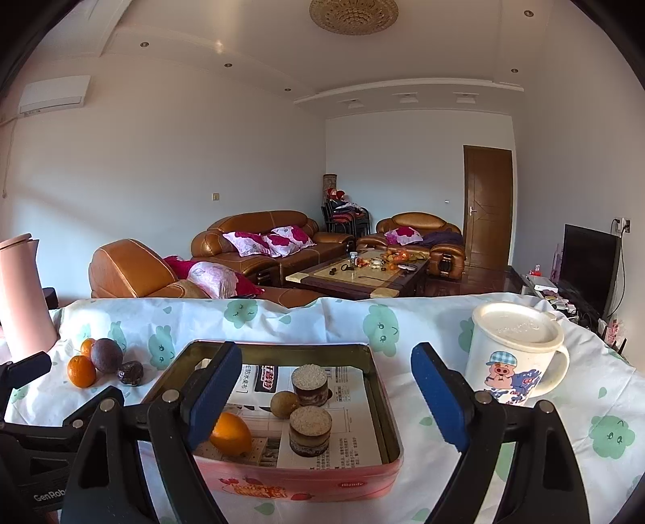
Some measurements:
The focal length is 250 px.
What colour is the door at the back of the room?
Brown
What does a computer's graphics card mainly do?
It processes and produces the images shown on the screen.
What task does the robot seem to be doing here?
It seems to be moving small items into or out of a newspaper-lined tray.
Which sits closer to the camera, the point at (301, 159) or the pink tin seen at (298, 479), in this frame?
The pink tin seen at (298, 479).
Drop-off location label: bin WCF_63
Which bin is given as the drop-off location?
Bin WCF_63
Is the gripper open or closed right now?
Open
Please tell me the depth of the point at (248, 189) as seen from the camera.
Around 3.0 metres.
